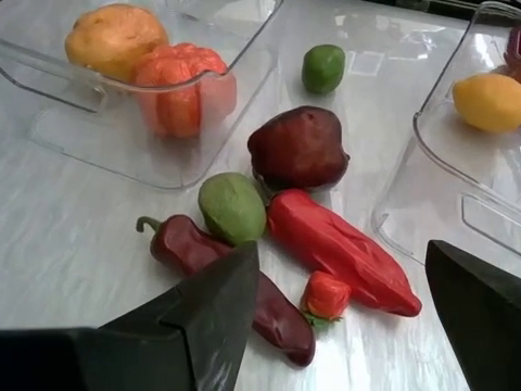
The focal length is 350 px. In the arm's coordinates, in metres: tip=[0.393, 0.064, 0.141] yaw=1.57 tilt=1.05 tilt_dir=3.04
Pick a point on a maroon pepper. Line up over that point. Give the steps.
Maroon pepper: pixel (278, 318)
Where the gripper would land: (288, 368)
Gap right in the picture ≈ -0.011 m
Gap up in the picture ≈ 0.020 m
Picture right, in the arm's axes = (cos(yaw), sin(yaw)) = (cos(1.57), sin(1.57)) = (0.001, 1.000)
Picture up, in the arm's axes = (-sin(yaw), cos(yaw)) = (-1.000, 0.001)
Move = gap right * picture right + gap up * picture up = -0.011 * (0.001, 1.000) + 0.020 * (-1.000, 0.001) = (-0.020, -0.011) m
New position = tip + move = (0.393, 0.064) + (-0.020, -0.011) = (0.373, 0.053) m
Length of the move = sqrt((-0.020)^2 + (-0.011)^2) = 0.023 m
Lined up before the move (within 0.02 m)? 0.023 >= 0.02, so no
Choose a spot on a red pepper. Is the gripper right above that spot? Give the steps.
Red pepper: pixel (339, 248)
Where the gripper would land: (288, 368)
Gap right in the picture ≈ 0.027 m
Gap up in the picture ≈ 0.070 m
Picture right, in the arm's axes = (cos(yaw), sin(yaw)) = (cos(1.57), sin(1.57)) = (0.001, 1.000)
Picture up, in the arm's axes = (-sin(yaw), cos(yaw)) = (-1.000, 0.001)
Move = gap right * picture right + gap up * picture up = 0.027 * (0.001, 1.000) + 0.070 * (-1.000, 0.001) = (-0.070, 0.027) m
New position = tip + move = (0.393, 0.064) + (-0.070, 0.027) = (0.323, 0.091) m
Length of the move = sqrt((-0.070)^2 + 0.027^2) = 0.075 m
Lined up (within 0.02 m)? 0.075 >= 0.02, so no
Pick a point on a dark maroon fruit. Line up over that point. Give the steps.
Dark maroon fruit: pixel (297, 147)
Where the gripper would land: (288, 368)
Gap right in the picture ≈ -0.007 m, ignoring height (the point only appears right of the landing spot because of the viewpoint)
Gap up in the picture ≈ 0.130 m
Picture right, in the arm's axes = (cos(yaw), sin(yaw)) = (cos(1.57), sin(1.57)) = (0.001, 1.000)
Picture up, in the arm's axes = (-sin(yaw), cos(yaw)) = (-1.000, 0.001)
Move = gap right * picture right + gap up * picture up = -0.007 * (0.001, 1.000) + 0.130 * (-1.000, 0.001) = (-0.130, -0.007) m
New position = tip + move = (0.393, 0.064) + (-0.130, -0.007) = (0.263, 0.057) m
Length of the move = sqrt((-0.130)^2 + (-0.007)^2) = 0.130 m
Lined up before the move (within 0.02 m)? 0.130 >= 0.02, so no
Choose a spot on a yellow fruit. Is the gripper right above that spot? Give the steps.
Yellow fruit: pixel (491, 101)
Where the gripper would land: (288, 368)
Gap right in the picture ≈ 0.183 m
Gap up in the picture ≈ 0.237 m
Picture right, in the arm's axes = (cos(yaw), sin(yaw)) = (cos(1.57), sin(1.57)) = (0.001, 1.000)
Picture up, in the arm's axes = (-sin(yaw), cos(yaw)) = (-1.000, 0.001)
Move = gap right * picture right + gap up * picture up = 0.183 * (0.001, 1.000) + 0.237 * (-1.000, 0.001) = (-0.237, 0.183) m
New position = tip + move = (0.393, 0.064) + (-0.237, 0.183) = (0.156, 0.247) m
Length of the move = sqrt((-0.237)^2 + 0.183^2) = 0.299 m
Lined up (within 0.02 m)? 0.299 >= 0.02, so no
